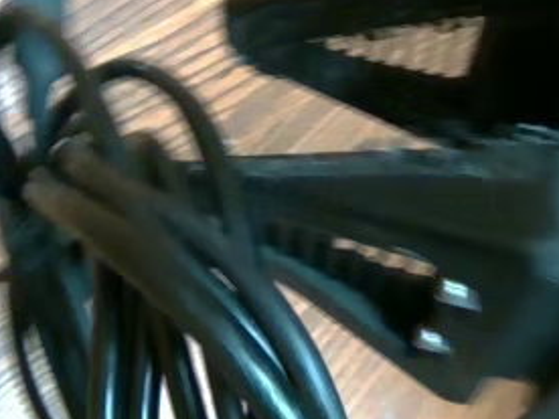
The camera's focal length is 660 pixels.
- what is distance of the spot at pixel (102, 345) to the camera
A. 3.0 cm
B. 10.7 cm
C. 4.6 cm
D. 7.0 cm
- B. 10.7 cm
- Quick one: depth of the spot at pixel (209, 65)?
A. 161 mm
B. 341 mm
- B. 341 mm
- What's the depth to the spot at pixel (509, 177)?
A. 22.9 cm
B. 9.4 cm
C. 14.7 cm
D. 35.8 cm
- B. 9.4 cm
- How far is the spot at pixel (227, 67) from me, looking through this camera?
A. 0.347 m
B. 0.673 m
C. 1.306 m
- A. 0.347 m
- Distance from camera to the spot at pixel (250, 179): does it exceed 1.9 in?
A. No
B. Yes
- B. Yes
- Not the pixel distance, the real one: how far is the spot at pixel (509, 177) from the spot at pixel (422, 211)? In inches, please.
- 0.5 in
